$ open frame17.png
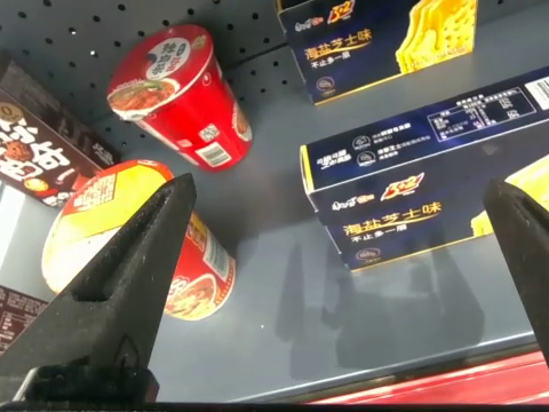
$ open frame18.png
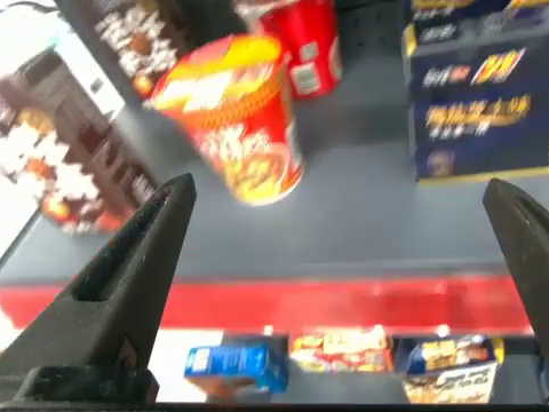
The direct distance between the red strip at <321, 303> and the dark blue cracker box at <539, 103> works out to 18.8 cm.
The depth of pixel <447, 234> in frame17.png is 24.3 cm.
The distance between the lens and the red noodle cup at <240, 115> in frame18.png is 24.3 cm.
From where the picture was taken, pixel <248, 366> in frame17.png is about 26.9 cm away.
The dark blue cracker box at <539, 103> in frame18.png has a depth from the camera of 20.9 cm.
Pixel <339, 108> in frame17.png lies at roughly 36.9 cm from the camera.
